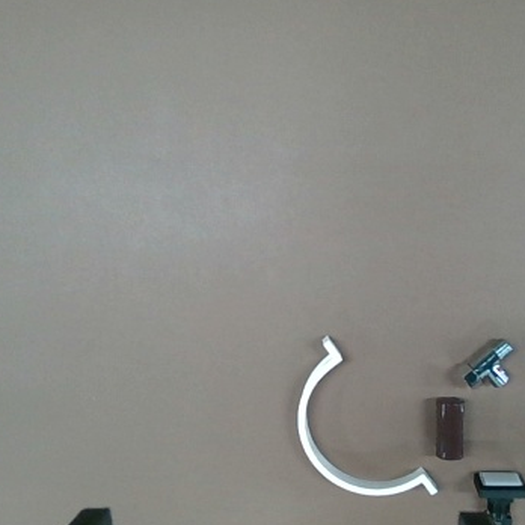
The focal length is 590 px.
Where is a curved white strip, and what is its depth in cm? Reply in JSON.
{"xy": [418, 475], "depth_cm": 61.5}
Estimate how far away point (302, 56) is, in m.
0.596
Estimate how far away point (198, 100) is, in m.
0.608
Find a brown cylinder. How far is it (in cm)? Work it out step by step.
Position in the image: (448, 411)
Opposite edges: (450, 397), (450, 459)
Size in pixels = 459 - 397 = 62 px
Actual size ~ 6.5 cm
Distance = focal length * actual size / size in pixels = 590 * 6.5 / 62 = 61.9 cm
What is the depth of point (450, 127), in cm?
59.5
